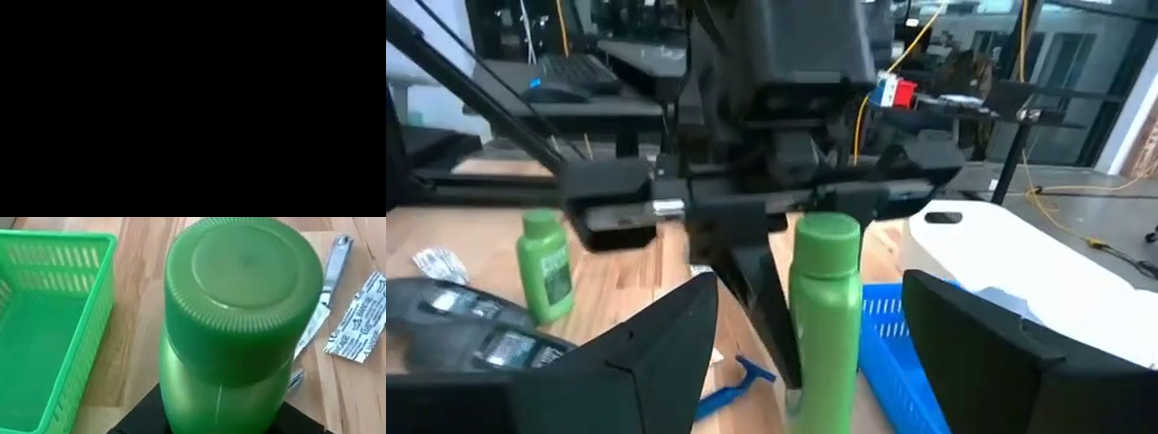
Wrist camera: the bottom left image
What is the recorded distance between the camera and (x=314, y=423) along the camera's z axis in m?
0.078

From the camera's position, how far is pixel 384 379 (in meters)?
0.244

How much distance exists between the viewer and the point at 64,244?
270 mm

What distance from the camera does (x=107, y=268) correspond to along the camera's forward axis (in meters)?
0.249

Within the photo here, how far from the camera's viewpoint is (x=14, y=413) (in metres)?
0.241

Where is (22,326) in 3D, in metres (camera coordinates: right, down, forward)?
(-0.137, 0.001, 0.287)

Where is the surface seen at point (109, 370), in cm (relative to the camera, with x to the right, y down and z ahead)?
(-6.0, 3.3, 26.1)

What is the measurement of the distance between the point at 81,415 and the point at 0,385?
6.8 centimetres

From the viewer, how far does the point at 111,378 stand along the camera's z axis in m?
0.257

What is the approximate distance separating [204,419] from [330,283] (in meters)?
0.254

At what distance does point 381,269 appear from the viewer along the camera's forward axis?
306 millimetres

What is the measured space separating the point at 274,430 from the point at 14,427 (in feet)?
0.698

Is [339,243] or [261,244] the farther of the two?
[339,243]

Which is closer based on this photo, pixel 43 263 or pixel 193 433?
pixel 193 433

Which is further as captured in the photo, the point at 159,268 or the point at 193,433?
the point at 159,268

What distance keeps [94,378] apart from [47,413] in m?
0.076

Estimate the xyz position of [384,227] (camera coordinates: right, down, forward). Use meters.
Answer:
(0.170, -0.087, 0.336)

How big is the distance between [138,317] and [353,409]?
16.6 centimetres

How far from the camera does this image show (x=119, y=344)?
0.901 ft

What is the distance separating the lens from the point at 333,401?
0.237 m

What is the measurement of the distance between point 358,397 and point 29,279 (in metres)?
0.263

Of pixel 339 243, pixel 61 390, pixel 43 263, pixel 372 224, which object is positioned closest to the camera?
pixel 61 390

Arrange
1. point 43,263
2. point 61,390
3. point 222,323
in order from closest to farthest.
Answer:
point 222,323
point 61,390
point 43,263
